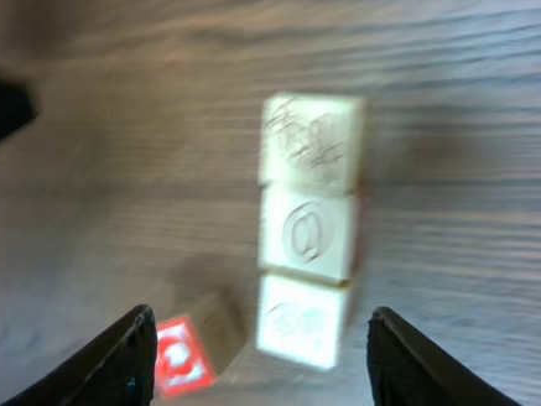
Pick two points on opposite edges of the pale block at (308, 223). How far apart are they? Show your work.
Real span ~ 2.7 cm
Edge pixels: (302, 271), (312, 195)
Span in pixels = sqrt((312 - 302)**2 + (271 - 195)**2) = 77 px
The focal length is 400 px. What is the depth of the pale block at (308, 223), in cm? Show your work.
Depth = focal length * real span / span in pixels = 400 * 2.7 / 77 = 14.0 cm
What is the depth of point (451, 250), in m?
0.147
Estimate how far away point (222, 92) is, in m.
0.173
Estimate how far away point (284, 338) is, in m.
0.144
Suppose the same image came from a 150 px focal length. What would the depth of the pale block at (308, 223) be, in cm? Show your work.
Depth = focal length * real span / span in pixels = 150 * 2.7 / 77 = 5.3 cm
